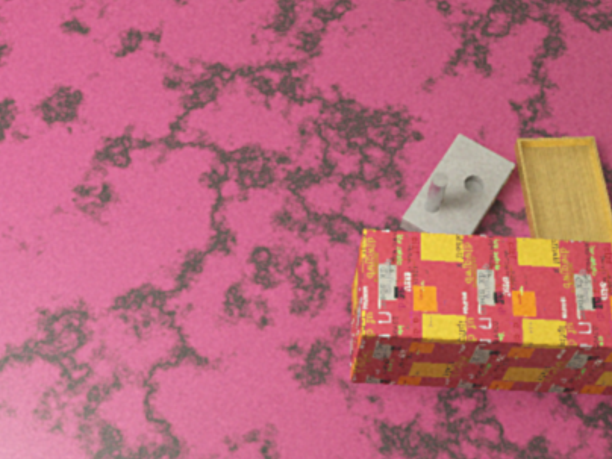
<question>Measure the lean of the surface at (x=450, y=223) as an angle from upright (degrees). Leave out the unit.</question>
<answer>90</answer>
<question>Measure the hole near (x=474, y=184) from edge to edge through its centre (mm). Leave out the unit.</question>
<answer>13</answer>
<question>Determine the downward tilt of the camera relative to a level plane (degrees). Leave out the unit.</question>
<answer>63</answer>
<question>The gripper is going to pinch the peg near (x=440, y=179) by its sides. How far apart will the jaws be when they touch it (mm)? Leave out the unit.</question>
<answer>10</answer>
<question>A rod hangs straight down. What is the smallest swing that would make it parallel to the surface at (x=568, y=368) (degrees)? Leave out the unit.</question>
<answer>0</answer>
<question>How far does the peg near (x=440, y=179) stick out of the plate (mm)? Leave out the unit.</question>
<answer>33</answer>
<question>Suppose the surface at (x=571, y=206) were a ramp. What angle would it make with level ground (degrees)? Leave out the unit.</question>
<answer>0</answer>
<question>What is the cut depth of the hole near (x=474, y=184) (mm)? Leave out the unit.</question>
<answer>7</answer>
